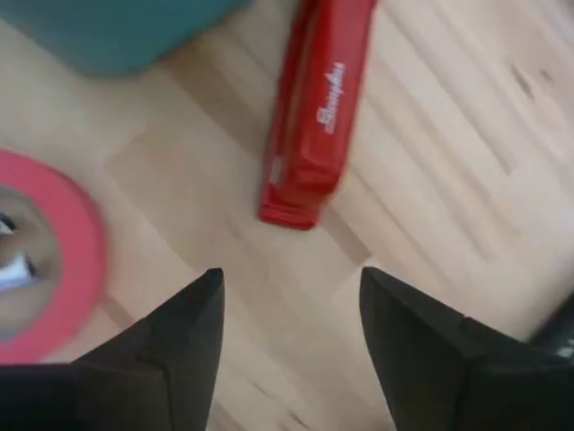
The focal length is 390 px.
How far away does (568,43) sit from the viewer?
0.952 ft

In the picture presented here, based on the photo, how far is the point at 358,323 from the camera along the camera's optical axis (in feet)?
0.811

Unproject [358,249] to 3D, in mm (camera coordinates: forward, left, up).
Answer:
(250, -45, -22)

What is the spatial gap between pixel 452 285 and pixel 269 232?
0.412ft

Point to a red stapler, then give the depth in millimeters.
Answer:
(316,114), 186 millimeters

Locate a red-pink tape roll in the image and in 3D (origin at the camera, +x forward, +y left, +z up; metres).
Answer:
(59,204), at (0.195, 0.120, 0.006)

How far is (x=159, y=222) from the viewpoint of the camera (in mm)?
228

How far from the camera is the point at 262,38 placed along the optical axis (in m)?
0.246

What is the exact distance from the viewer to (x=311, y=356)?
0.240 m

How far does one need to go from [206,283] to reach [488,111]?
0.843ft

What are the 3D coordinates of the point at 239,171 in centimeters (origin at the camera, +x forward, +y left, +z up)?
(23.9, 2.9, 2.7)

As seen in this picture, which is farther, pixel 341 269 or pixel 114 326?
pixel 341 269

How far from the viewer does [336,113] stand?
18.9cm

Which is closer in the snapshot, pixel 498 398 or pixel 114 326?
pixel 498 398

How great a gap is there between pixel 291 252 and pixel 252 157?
0.208 ft

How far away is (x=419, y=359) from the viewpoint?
77 millimetres

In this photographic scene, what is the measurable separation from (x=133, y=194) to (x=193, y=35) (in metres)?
0.103

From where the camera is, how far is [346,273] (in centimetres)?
24.8

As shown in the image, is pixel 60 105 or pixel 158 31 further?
pixel 60 105
